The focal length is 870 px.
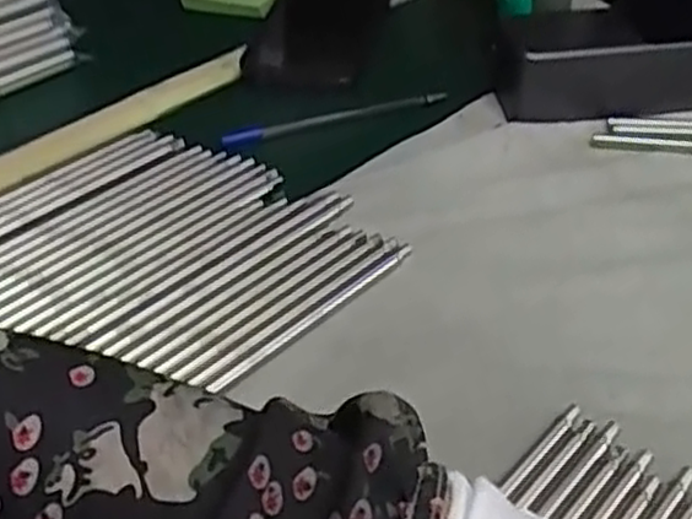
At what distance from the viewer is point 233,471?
9.56 inches

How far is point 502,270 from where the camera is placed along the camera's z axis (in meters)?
0.43

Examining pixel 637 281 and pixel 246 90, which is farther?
pixel 246 90

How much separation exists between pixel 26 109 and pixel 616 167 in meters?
0.39

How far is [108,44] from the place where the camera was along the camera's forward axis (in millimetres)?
604

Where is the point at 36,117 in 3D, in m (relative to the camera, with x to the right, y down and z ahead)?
(-0.212, -0.097, 0.600)

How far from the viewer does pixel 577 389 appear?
364 mm

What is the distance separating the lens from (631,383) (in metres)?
0.36

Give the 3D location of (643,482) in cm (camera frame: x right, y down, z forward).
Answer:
(11.0, 8.3, 32.1)

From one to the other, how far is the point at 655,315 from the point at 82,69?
417 millimetres

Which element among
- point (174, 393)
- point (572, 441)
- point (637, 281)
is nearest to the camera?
point (174, 393)

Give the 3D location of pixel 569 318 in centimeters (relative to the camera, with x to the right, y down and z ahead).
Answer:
(10.3, 2.7, 39.7)

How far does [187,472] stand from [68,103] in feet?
1.42

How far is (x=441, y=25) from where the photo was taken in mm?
712

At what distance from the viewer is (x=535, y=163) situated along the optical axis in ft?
1.57

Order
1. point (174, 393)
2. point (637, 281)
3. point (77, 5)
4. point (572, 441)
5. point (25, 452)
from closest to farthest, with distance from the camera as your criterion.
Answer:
point (25, 452) → point (174, 393) → point (572, 441) → point (637, 281) → point (77, 5)

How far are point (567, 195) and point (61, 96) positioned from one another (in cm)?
35.7

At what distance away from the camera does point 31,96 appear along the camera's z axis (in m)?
0.59

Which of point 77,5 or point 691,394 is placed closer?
point 691,394

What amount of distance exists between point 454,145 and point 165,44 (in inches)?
10.82

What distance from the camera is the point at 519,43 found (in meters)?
0.54

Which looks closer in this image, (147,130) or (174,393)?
(174,393)

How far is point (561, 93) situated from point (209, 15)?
0.30m
